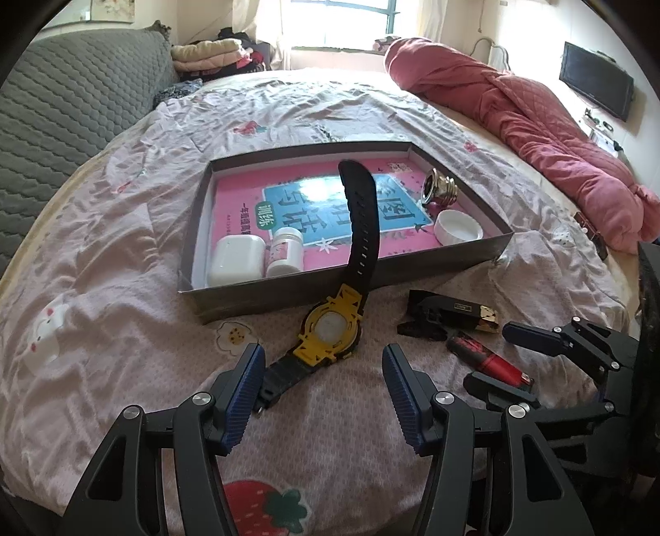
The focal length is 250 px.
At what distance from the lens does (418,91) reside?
0.823 m

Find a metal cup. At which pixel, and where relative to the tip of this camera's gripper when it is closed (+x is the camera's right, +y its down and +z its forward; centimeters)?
(441, 192), offset (12.6, -13.3, 11.4)

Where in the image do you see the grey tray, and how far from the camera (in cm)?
(302, 284), 17.2 cm

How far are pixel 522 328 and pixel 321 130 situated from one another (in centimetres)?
46.7

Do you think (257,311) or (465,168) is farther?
(465,168)

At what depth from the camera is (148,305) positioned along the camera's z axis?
0.174 m

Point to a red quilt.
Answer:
(536, 124)

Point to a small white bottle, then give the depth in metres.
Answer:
[285,252], 0.181 metres

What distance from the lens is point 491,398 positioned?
4.70 inches

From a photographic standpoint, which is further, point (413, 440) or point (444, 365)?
point (444, 365)

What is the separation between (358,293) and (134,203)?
32.3cm

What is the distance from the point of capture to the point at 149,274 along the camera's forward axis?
0.200m

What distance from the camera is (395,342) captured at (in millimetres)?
178

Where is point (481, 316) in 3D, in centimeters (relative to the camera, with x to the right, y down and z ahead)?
(12.5, 2.8, 17.7)

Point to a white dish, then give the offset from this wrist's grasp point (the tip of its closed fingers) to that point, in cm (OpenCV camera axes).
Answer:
(458, 227), offset (13.4, -9.0, 9.8)

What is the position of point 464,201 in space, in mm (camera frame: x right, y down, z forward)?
(169, -100, 267)

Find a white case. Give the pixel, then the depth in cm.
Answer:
(235, 266), 17.9 cm

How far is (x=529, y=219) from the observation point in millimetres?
298

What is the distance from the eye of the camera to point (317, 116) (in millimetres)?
486

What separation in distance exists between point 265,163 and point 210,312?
230mm

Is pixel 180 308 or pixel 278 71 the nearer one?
pixel 180 308

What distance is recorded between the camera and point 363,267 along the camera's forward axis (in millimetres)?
161

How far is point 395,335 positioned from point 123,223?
1.068ft
